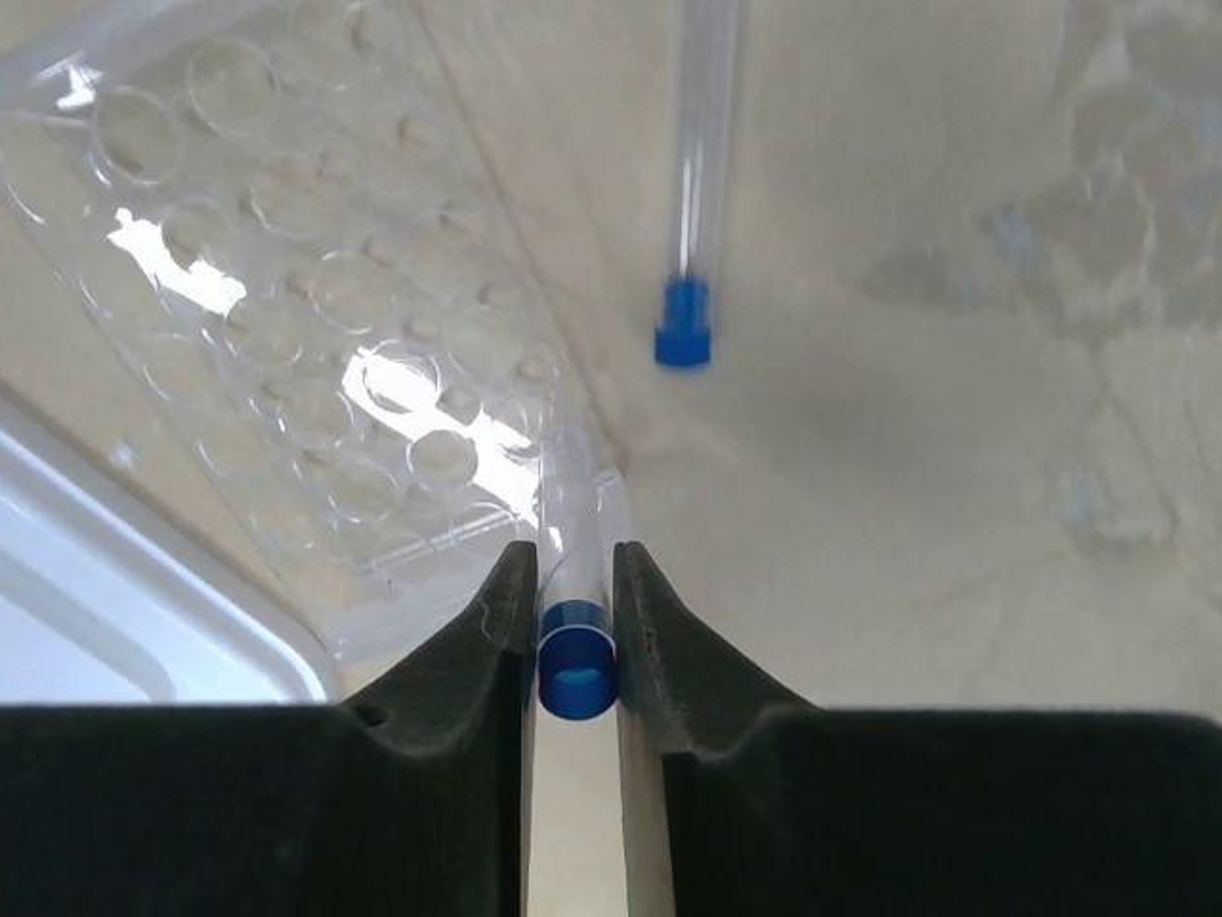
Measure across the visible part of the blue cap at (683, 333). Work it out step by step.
Physical span ≈ 2.0 cm
Edges: (683, 277), (683, 367)
Apparent span = 367 - 277 = 90 px
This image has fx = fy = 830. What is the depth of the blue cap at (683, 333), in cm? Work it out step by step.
Distance = focal length · physical span / apparent span = 830 · 2.0 / 90 = 18.4 cm
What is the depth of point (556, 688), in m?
0.119
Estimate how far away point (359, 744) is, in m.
0.041
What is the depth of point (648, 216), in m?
0.179
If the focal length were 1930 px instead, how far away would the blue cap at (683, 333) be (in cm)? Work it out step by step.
Distance = focal length · physical span / apparent span = 1930 · 2.0 / 90 = 42.9 cm
